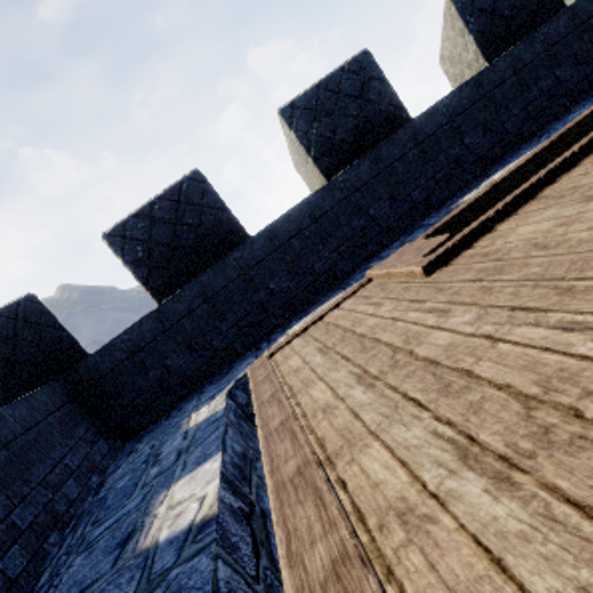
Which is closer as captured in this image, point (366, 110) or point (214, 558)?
point (214, 558)

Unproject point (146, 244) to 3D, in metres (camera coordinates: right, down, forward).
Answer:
(-1.65, -0.53, 8.02)

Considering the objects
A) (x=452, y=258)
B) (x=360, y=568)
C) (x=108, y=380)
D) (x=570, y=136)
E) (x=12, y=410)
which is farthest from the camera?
(x=108, y=380)

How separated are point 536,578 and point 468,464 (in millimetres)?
557

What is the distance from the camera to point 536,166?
6.28m

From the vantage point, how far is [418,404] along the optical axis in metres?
2.26

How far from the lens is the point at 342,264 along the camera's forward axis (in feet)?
26.1

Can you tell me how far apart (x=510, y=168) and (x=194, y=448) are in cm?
418

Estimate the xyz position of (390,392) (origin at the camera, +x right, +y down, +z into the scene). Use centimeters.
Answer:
(39, 40, 258)

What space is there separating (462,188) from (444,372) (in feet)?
20.2

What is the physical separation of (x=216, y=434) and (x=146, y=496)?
591 mm

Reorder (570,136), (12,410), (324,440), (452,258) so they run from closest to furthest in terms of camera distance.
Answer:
1. (324,440)
2. (452,258)
3. (12,410)
4. (570,136)

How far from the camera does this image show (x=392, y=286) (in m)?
5.02

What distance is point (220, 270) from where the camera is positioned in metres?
7.82

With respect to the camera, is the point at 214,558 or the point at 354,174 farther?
the point at 354,174

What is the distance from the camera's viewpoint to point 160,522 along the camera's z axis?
10.6 feet

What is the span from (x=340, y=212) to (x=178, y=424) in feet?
10.6

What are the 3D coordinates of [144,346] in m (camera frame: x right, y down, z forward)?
(-1.67, 0.63, 7.75)

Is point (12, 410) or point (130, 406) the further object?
point (130, 406)

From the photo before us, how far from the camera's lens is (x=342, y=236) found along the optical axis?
795 cm

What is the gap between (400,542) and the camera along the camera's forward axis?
1.44 metres

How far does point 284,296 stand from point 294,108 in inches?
87.0

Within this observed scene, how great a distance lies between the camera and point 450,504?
4.71ft
